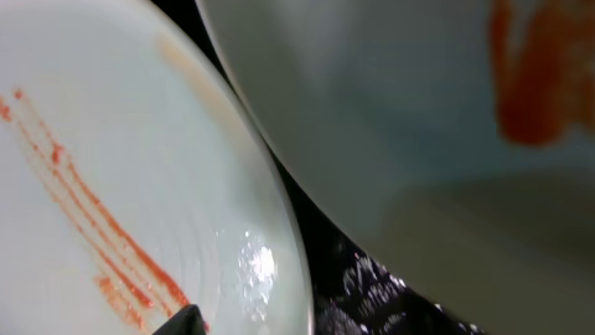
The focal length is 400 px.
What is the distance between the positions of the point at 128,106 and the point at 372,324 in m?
0.096

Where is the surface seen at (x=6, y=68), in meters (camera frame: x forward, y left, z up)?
(0.131, 0.095, 0.032)

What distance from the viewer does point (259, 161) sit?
4.23 inches

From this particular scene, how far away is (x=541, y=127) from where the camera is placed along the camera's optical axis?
0.085 meters

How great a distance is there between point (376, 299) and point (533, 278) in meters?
0.040

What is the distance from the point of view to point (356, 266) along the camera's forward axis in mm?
112

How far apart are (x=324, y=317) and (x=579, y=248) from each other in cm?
6.9

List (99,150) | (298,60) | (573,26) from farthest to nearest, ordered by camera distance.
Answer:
(99,150), (298,60), (573,26)

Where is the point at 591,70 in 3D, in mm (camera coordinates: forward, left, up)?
(79, -57, 19)

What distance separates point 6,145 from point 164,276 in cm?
7.5

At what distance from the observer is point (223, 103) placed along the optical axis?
0.106 metres

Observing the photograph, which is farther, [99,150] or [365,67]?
[99,150]

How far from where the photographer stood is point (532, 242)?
92 mm

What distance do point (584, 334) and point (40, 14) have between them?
16.5 cm

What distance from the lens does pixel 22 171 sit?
146 mm

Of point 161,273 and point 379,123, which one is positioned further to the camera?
point 161,273

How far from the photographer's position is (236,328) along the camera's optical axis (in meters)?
0.133

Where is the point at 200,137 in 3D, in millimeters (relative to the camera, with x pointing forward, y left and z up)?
(113, 27, 8)

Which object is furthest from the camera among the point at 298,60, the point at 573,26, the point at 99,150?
the point at 99,150

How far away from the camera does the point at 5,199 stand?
6.10 inches

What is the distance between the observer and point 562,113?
0.083 meters

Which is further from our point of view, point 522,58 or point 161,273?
point 161,273

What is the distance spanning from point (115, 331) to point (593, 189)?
16.5 centimetres
